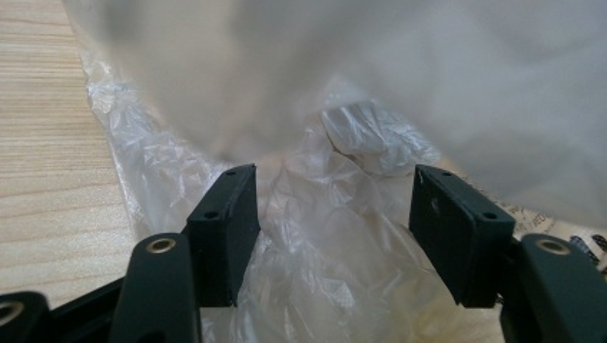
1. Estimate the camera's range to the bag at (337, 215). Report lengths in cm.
9.8
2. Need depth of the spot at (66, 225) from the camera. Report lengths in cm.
10.1
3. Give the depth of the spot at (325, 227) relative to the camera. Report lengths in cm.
9.6
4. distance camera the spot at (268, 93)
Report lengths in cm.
13.1
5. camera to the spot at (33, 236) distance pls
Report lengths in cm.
9.8
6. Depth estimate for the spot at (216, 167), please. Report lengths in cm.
10.5
